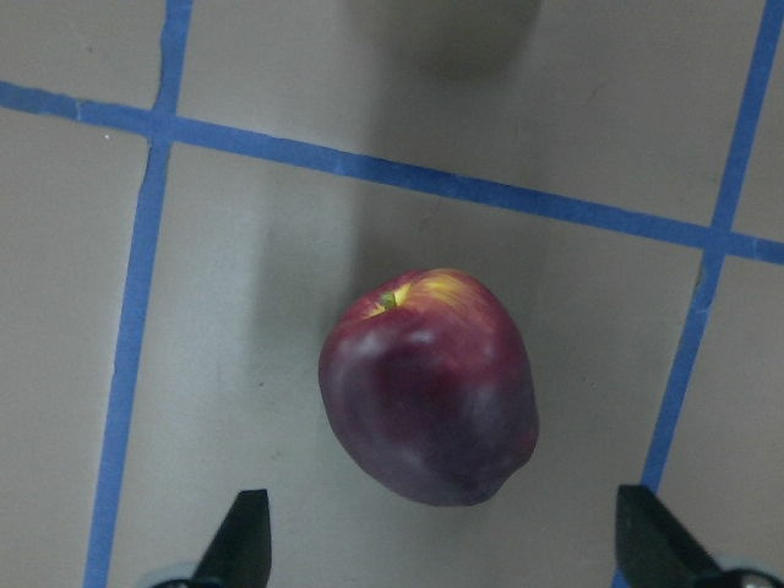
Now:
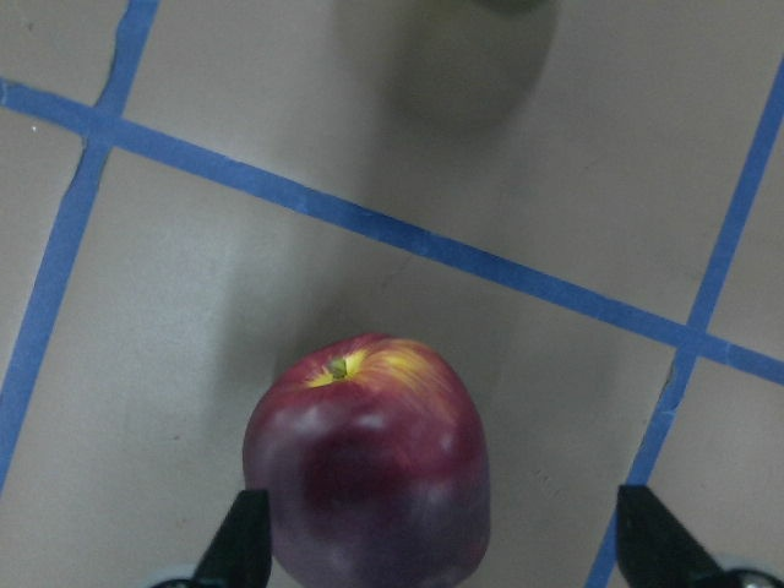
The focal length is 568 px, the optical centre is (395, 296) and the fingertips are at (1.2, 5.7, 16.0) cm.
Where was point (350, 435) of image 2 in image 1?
[405, 350]
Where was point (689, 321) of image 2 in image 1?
[712, 223]
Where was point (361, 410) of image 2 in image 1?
[412, 329]
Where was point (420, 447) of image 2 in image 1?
[466, 353]
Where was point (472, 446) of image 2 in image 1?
[511, 349]
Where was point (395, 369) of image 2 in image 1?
[436, 292]
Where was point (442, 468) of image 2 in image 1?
[487, 369]
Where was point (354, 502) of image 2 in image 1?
[416, 405]
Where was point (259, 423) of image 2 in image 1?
[328, 352]
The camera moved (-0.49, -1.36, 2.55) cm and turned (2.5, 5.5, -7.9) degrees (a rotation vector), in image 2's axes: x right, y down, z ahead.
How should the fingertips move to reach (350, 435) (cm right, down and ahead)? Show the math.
Same point in image 1: (405, 350)
Lens distortion: small
Corrected for the turn = (405, 350) rotated by (-2.5, -5.5, 7.9) degrees = (341, 372)
Parallax in y = 372 - 435 = -63 px
Pixels from centre = 372 - 296 = 76 px
Depth = (focal length * move down - pixels from centre * move ahead) / parallax = (568 * (-1.36) - 76 * 2.55) / (-63) = (-772.48 - 193.8) / (-63) = -966.28 / (-63) = 15.3 cm
Right of the camera = (x - centre x) * depth / focal length = (350 - 395) * 15.3 / 568 = -1.2 cm
Down from the camera = (y - centre y) * depth / focal length = (435 - 296) * 15.3 / 568 = 3.7 cm
Offset = (right, down, depth) - fingertips = (-1.2, 3.7, 15.3) - (1.2, 5.7, 16.0) = (-2.4, -2.0, -0.7) cm
Is that point where the fingertips would close? no
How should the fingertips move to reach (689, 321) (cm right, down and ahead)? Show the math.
Same point in image 1: (712, 223)
Lens distortion: small
Corrected for the turn = (712, 223) rotated by (-2.5, -5.5, 7.9) degrees = (648, 289)
Parallax in x = 648 - 689 = -41 px
Pixels from centre = 648 - 395 = 253 px
Depth = (focal length * move right - pixels from centre * move ahead) / parallax = (568 * (-0.49) - 253 * 2.55) / (-41) = (-278.32 - 645.15) / (-41) = -923.47 / (-41) = 22.5 cm
Right of the camera = (x - centre x) * depth / focal length = (689 - 395) * 22.5 / 568 = 11.6 cm
Down from the camera = (y - centre y) * depth / focal length = (321 - 296) * 22.5 / 568 = 1.0 cm
Offset = (right, down, depth) - fingertips = (11.6, 1.0, 22.5) - (1.2, 5.7, 16.0) = (10.4, -4.7, 6.5) cm
Is that point where the fingertips would close? no
